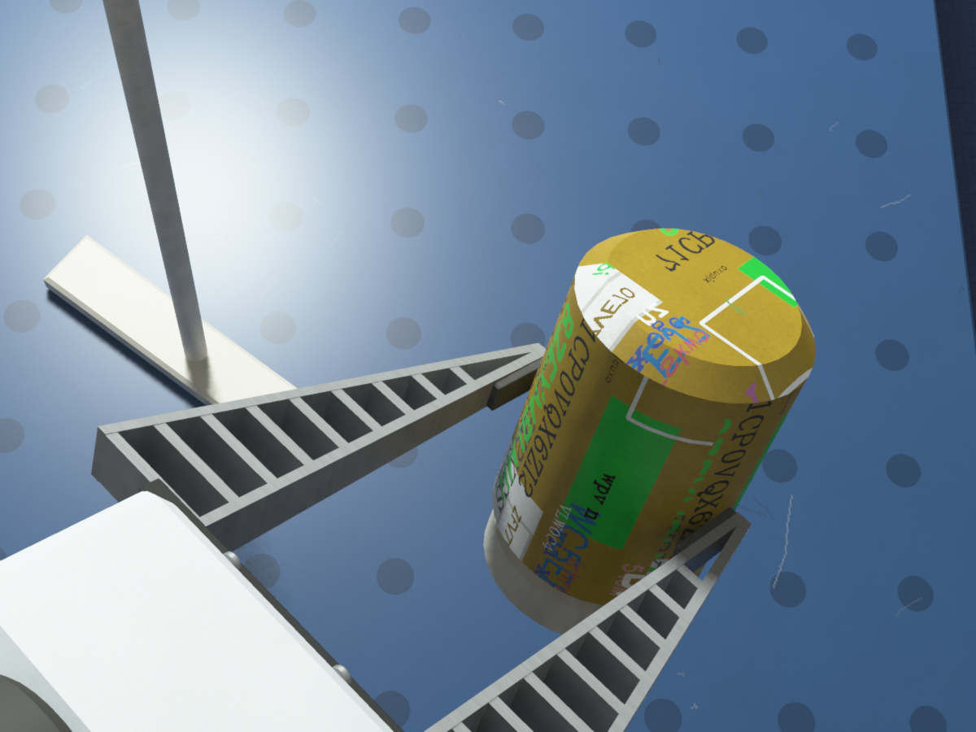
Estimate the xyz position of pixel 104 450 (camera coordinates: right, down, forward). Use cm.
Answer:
(-8.6, 1.9, 35.2)

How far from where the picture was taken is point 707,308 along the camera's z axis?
369mm

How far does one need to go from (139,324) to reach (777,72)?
0.357 m

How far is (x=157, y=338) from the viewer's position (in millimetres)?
728

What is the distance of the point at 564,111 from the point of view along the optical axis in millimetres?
809

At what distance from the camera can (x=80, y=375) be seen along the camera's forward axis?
0.731 m

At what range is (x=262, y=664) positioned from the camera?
29.8 centimetres

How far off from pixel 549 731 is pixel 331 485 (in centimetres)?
7.9

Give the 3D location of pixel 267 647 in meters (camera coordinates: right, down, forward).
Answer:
(-0.042, 0.054, 0.301)

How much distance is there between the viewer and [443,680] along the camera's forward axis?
0.690 m

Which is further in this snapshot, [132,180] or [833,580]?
[132,180]

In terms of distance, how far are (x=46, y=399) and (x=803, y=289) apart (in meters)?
0.368

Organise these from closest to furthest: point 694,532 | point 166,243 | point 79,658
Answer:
point 79,658 → point 694,532 → point 166,243

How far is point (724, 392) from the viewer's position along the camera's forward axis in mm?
355

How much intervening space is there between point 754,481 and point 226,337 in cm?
25.6

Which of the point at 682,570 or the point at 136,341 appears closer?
the point at 682,570

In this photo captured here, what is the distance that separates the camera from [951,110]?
1.702 meters
